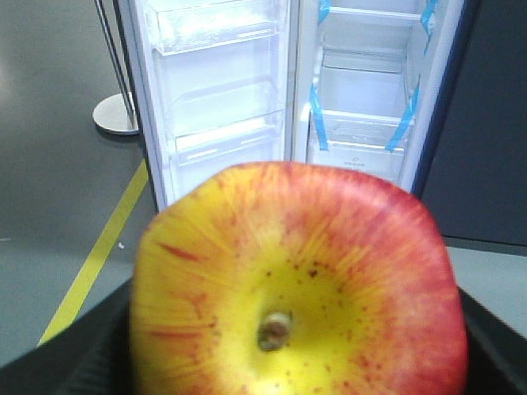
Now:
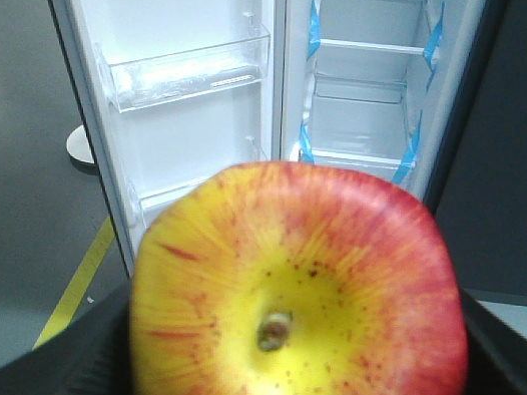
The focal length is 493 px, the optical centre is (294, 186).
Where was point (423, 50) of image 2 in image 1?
[420, 16]
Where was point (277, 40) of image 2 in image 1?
[293, 0]
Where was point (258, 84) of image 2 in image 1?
[277, 37]
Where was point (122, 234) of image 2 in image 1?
[157, 175]
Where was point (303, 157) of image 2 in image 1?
[313, 117]
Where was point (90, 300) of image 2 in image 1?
[121, 246]
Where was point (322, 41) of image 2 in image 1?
[330, 9]
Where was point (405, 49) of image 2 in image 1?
[405, 16]
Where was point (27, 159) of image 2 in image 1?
[56, 129]
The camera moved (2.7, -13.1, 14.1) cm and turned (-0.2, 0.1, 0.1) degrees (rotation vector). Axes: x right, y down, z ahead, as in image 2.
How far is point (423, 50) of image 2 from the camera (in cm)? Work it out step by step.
Match in image 1: (420, 16)
Lens distortion: small
Without the rotation = (420, 16) rotated by (0.2, -0.1, -0.1) degrees = (419, 14)
Disparity in y = 14 - 50 = -36 px
Pixels from centre = 14 - 186 = -172 px
Depth = (focal length * move down - pixels from centre * move ahead) / disparity = (493 * (-13.1) - (-172) * 14.1) / (-36) = (-6458.3 - (-2425.2)) / (-36) = -4033.1 / (-36) = 112.0 cm
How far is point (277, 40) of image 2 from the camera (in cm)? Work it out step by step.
Match in image 1: (293, 0)
Lens distortion: small
Without the rotation = (293, 0) rotated by (0.2, -0.1, -0.1) degrees = (292, -2)
Disparity in y = -2 - 40 = -42 px
Pixels from centre = -2 - 186 = -188 px
Depth = (focal length * move down - pixels from centre * move ahead) / disparity = (493 * (-13.1) - (-188) * 14.1) / (-42) = (-6458.3 - (-2650.8)) / (-42) = -3807.5 / (-42) = 90.7 cm
